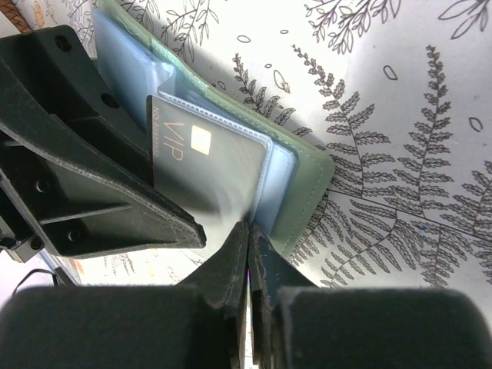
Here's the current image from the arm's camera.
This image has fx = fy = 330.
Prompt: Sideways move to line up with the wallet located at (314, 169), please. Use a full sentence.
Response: Measured left/right from the fingertips, the wallet located at (314, 169) sits 0.9 inches right.

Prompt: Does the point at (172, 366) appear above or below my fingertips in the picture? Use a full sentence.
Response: The point at (172, 366) appears below the fingertips in the picture.

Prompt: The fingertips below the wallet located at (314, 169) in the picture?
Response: Yes.

